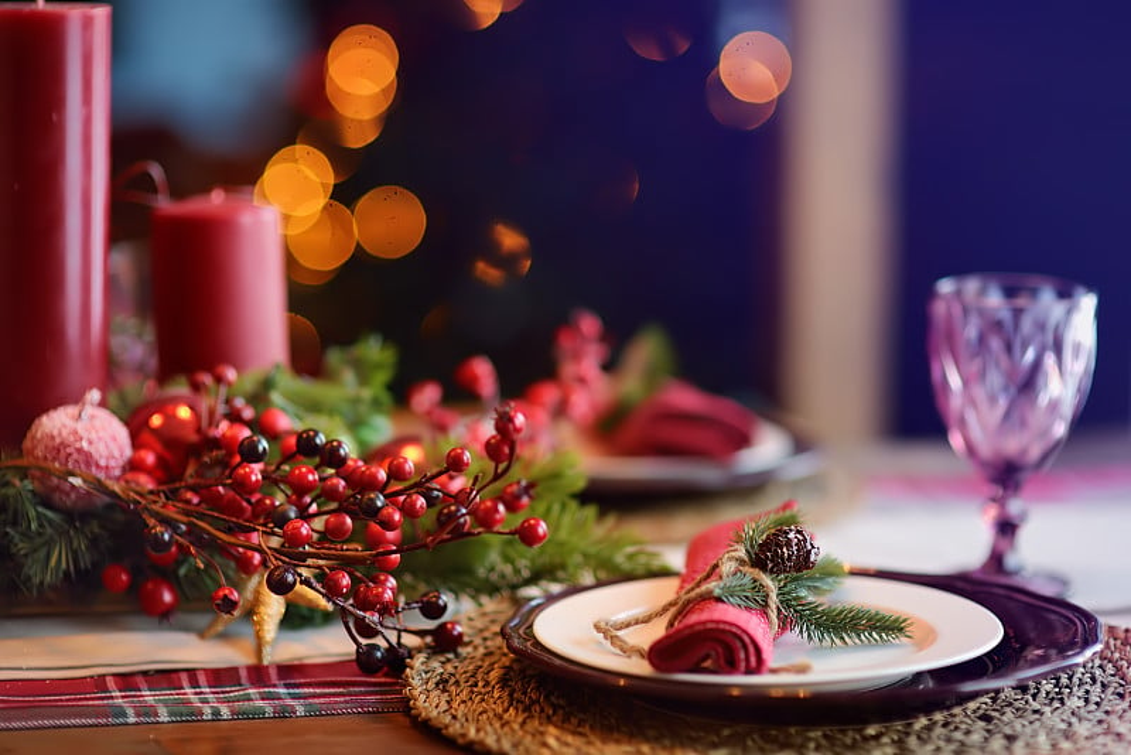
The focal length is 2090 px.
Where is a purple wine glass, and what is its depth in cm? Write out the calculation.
Position in the image: (1010, 389)
Edges: (1010, 273), (1010, 581)
Size in the image = 581 − 273 = 308 px
Actual size ≈ 17.0 cm
Depth = focal length × actual size / size in the image = 2090 × 17.0 / 308 = 115.4 cm
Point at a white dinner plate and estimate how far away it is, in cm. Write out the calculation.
Position in the image: (830, 665)
Edges: (533, 631), (1000, 639)
Size in the image = √((1000 − 533)² + (639 − 631)²) = 467 px
Actual size ≈ 20.5 cm
Depth = focal length × actual size / size in the image = 2090 × 20.5 / 467 = 91.7 cm
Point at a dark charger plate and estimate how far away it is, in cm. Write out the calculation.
Position in the image: (922, 692)
Edges: (515, 653), (1100, 645)
Size in the image = √((1100 − 515)² + (653 − 645)²) = 585 px
Actual size ≈ 24.8 cm
Depth = focal length × actual size / size in the image = 2090 × 24.8 / 585 = 88.6 cm
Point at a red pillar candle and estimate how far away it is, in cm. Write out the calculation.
Position in the image: (218, 284)
Edges: (214, 191), (222, 362)
Size in the image = √((222 − 214)² + (362 − 191)²) = 171 px
Actual size ≈ 9.5 cm
Depth = focal length × actual size / size in the image = 2090 × 9.5 / 171 = 116.1 cm
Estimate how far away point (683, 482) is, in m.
1.347
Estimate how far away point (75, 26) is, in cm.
105.5
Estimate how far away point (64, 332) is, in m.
1.076
